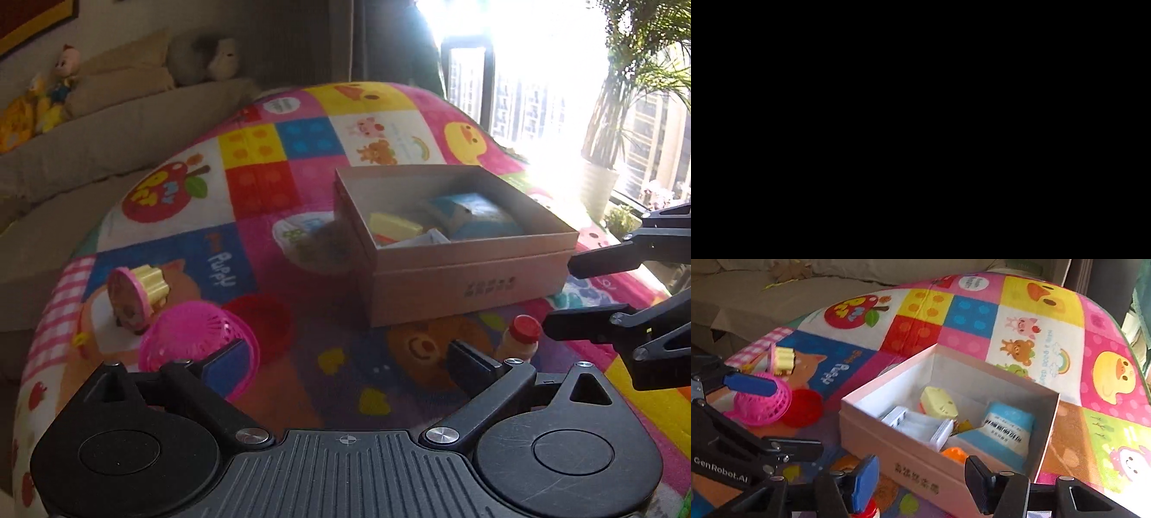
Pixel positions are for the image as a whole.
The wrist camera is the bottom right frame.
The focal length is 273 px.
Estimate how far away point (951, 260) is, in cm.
116.2
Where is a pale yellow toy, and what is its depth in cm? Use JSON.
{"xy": [939, 402], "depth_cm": 35.3}
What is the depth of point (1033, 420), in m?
0.321
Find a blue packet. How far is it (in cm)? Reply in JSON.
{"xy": [1007, 428], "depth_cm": 29.5}
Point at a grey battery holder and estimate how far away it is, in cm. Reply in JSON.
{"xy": [917, 424], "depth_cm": 32.7}
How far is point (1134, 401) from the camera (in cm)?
45.9
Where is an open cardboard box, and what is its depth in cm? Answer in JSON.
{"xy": [917, 474], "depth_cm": 24.6}
